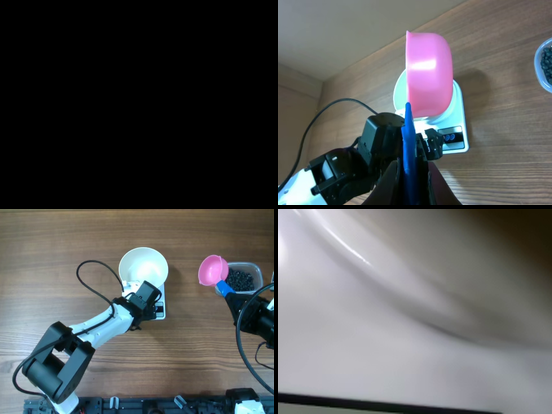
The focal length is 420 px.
Prompt: More than 7 cm between the camera and the scale at (336, 319)?
Response: yes

Prompt: From where this photo was taken, how far away is the spot at pixel (487, 231) in cm?
Response: 10 cm

Prompt: Taking 12 cm as the threshold, is the spot at pixel (511, 391) beyond it from the camera?
Response: no

Prompt: Checking: how far is the spot at pixel (335, 267) from my camera right now in cm?
Response: 9 cm

Prompt: Give me the direct distance from the spot at pixel (511, 391) to the scale at (336, 319). [cm]
Response: 4 cm

Prompt: distance camera the spot at pixel (326, 367)
[cm]
Response: 9 cm

Prompt: What's the 3D distance the spot at pixel (335, 267) to the spot at pixel (540, 248) in cm?
Response: 5 cm

